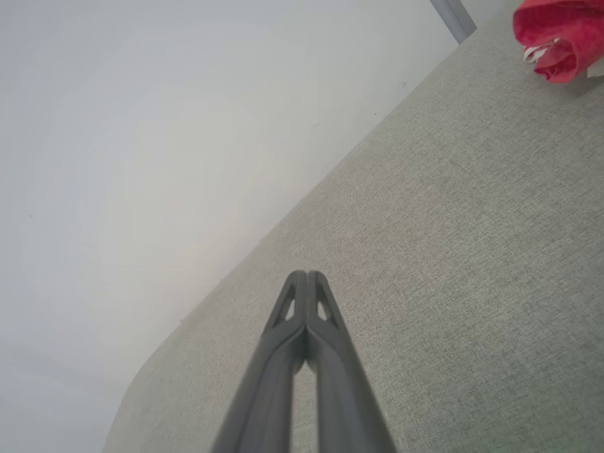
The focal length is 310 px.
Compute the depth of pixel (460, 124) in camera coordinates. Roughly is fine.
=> 25 centimetres.
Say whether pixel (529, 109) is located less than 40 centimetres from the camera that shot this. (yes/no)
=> Yes.
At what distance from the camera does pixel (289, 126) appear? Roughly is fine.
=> 53 centimetres.
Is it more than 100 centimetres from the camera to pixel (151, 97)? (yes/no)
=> No.
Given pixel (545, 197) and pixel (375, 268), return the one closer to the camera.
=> Pixel (545, 197).
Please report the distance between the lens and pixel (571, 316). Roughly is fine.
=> 13 centimetres.
